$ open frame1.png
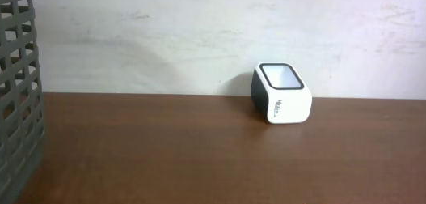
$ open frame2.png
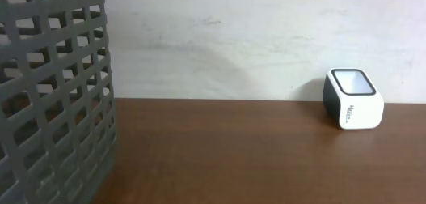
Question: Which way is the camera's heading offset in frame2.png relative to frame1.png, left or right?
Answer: left

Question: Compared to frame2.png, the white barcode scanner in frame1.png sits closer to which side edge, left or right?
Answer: left

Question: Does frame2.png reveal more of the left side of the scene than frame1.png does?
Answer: yes

